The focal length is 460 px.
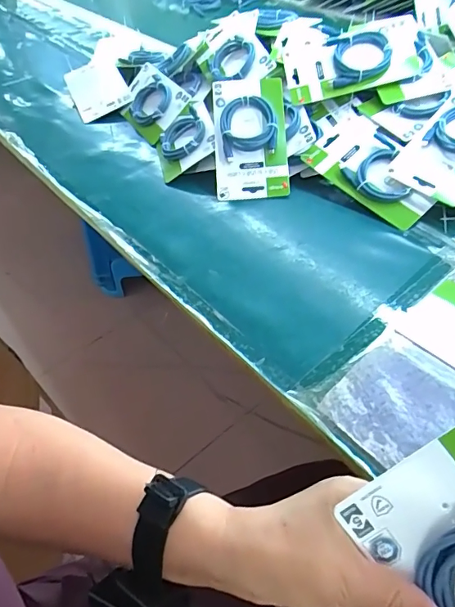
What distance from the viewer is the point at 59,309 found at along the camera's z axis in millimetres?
1932

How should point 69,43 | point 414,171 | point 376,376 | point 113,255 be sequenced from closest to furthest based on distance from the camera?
point 376,376 < point 414,171 < point 69,43 < point 113,255

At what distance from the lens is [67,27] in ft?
3.73

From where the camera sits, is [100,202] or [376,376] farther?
[100,202]

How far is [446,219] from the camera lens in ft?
1.88

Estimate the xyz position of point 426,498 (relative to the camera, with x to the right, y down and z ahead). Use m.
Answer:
(0.104, 0.102, 0.239)

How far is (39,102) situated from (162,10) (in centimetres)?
93.4

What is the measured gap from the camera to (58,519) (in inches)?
11.54

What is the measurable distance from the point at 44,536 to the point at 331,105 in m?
0.63

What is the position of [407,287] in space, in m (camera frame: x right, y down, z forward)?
(0.196, -0.017, 0.498)

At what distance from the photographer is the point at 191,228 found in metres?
0.59

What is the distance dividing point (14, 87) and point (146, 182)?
1.612 ft

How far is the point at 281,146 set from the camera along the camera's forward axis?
2.067 ft

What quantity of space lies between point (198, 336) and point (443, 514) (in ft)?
3.65

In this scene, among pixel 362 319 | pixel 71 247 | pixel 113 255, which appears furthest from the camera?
pixel 71 247

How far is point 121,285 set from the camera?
1.48 meters

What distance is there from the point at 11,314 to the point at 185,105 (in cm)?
148.8

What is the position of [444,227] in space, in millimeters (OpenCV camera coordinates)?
(266, -93, 563)

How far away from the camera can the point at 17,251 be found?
193.7cm

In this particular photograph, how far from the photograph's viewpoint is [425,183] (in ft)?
1.85

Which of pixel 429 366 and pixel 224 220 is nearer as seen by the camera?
pixel 429 366

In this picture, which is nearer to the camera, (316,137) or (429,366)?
(429,366)

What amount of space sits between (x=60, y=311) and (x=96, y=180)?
134.6cm
